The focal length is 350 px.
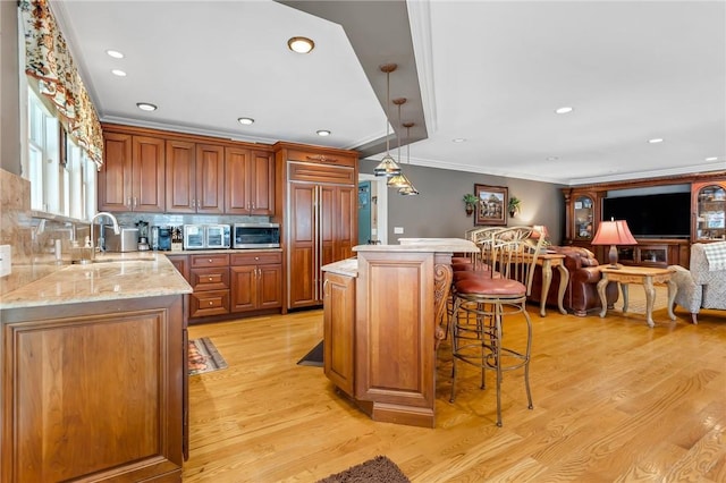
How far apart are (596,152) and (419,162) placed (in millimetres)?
2851

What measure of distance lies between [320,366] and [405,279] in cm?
130

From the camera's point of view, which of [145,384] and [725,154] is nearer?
[145,384]

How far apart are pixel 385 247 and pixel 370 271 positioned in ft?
0.56

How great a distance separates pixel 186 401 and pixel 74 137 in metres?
1.98

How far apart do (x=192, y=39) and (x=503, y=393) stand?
314cm

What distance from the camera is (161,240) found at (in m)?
4.20

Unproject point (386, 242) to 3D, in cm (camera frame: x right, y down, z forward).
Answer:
(40, 1, 610)

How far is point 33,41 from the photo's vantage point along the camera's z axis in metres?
1.68

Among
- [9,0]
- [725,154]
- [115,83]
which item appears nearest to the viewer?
[9,0]

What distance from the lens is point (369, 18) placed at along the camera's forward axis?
79.5 inches

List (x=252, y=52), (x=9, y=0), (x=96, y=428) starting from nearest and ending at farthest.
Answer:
1. (x=96, y=428)
2. (x=9, y=0)
3. (x=252, y=52)

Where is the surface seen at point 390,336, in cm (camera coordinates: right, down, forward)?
(16, 54, 203)

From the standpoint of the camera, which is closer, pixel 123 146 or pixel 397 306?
pixel 397 306

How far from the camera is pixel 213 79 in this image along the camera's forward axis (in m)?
2.96

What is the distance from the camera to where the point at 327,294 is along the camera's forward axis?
2377mm

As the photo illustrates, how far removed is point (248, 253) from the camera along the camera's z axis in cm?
438

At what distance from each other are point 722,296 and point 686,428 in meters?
3.04

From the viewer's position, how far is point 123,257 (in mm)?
3131

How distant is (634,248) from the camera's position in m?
7.73

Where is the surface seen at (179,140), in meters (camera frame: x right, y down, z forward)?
(-2.14, -1.19, 4.13)

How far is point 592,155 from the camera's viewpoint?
6.00 meters

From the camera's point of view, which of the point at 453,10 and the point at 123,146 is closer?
the point at 453,10
